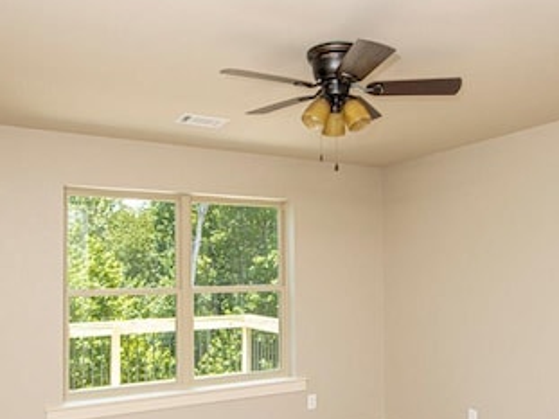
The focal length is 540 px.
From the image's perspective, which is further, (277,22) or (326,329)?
(326,329)

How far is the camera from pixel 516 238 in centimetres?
388

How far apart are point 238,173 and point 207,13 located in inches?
92.2

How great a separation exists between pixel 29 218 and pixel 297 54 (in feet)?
7.28

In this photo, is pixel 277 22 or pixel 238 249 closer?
pixel 277 22

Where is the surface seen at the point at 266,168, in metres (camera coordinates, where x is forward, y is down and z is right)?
(4.59, -0.33, -0.11)

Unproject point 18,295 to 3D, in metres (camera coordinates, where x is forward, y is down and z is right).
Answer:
(3.57, 0.58, -1.74)

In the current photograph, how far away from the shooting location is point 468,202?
4.28 m

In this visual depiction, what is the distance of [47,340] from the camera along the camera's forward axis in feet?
11.9

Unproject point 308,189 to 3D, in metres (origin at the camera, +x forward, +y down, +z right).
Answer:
(4.77, -0.16, 0.25)

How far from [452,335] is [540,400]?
853 millimetres

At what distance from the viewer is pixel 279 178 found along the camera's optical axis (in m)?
4.65

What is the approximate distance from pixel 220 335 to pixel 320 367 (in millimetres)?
943

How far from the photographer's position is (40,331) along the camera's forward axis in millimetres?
3607

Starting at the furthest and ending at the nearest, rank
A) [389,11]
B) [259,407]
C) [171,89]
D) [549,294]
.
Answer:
1. [259,407]
2. [549,294]
3. [171,89]
4. [389,11]

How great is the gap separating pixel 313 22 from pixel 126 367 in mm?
2907

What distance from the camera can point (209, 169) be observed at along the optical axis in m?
4.34

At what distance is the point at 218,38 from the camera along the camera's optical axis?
238 cm

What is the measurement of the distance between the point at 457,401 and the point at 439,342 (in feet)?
1.59

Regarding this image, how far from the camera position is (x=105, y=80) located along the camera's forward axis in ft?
9.30

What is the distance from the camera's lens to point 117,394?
3879 mm

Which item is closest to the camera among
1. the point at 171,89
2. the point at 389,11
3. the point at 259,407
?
the point at 389,11

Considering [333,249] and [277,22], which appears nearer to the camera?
[277,22]
